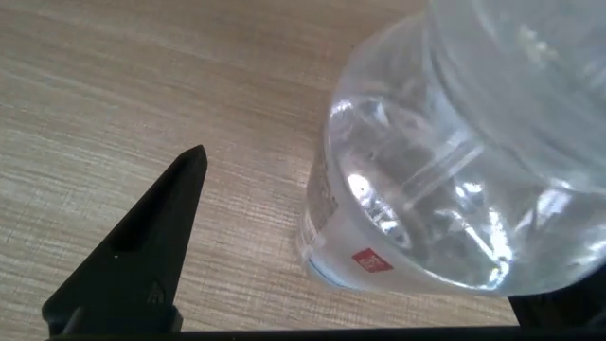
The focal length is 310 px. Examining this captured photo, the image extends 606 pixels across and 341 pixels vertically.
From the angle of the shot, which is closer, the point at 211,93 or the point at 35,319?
the point at 35,319

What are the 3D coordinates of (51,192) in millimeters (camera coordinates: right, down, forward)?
(-174, 16, 212)

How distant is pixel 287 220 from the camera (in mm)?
230

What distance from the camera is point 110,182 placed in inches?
8.66

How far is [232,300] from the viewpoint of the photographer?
0.668ft

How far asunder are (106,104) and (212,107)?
0.081m

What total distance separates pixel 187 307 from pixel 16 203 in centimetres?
13.6

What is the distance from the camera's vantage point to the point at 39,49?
24.7 cm

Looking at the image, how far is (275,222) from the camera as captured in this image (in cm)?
22.7

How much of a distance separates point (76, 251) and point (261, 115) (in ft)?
0.527

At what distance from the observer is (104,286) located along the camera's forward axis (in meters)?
0.068

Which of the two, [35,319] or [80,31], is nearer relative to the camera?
[35,319]

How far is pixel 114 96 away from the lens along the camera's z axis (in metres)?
0.243

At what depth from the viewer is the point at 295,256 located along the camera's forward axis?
0.717 feet

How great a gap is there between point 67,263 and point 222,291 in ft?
0.330

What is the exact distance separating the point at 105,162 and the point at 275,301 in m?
0.158

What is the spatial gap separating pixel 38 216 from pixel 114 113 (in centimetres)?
8.8

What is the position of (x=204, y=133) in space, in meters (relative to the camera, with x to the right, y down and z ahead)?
(-0.077, -0.028, 0.244)

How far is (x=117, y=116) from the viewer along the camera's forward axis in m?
0.238

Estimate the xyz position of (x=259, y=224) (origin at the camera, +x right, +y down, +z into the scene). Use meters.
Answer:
(-0.031, 0.041, 0.225)
